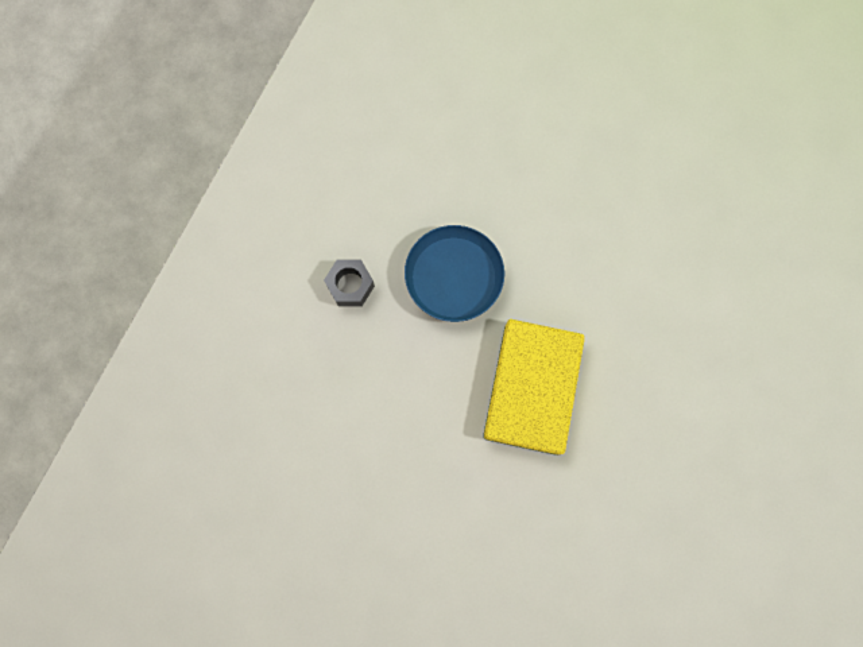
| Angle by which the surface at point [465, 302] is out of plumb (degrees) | 90 |
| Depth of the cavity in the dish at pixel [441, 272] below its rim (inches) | 0.6 |
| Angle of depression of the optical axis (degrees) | 78 |
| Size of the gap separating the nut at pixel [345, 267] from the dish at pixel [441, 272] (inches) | 1.1 |
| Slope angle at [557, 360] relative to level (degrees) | 0 |
